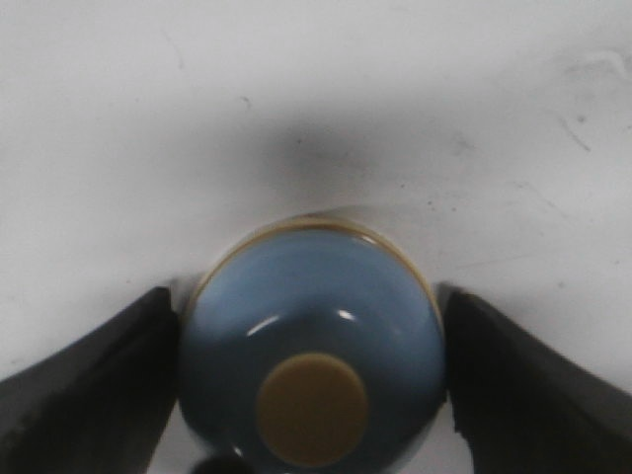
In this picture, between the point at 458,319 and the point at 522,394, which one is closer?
the point at 522,394

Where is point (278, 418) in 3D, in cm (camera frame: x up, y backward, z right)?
(-3.6, -8.5, -0.7)

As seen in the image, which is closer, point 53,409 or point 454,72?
point 53,409

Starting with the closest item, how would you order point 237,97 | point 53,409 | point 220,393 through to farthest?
1. point 53,409
2. point 220,393
3. point 237,97

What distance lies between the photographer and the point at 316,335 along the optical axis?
0.089 m

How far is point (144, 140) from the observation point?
0.416 ft

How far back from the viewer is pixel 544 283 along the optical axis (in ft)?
0.424

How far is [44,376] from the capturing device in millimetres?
74

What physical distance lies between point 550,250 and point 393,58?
65 millimetres

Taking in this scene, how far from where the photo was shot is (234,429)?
9.1 centimetres

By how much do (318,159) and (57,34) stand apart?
0.244 ft

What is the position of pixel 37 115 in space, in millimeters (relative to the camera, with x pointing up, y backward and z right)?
(26, -126, -72)

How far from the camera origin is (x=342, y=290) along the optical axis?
0.093 metres

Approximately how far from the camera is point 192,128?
0.416ft

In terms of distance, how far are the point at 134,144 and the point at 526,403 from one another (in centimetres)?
10.6

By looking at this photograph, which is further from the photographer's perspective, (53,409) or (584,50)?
(584,50)

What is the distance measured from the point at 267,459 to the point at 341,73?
0.301ft

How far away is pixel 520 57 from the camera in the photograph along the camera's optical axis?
128 mm

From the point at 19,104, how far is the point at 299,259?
8.7cm

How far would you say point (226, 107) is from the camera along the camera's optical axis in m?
0.127

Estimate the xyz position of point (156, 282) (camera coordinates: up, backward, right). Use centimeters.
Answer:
(-1.8, -12.7, -4.2)

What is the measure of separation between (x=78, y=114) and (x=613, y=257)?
0.145m

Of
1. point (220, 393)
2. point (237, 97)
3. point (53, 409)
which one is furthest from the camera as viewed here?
point (237, 97)
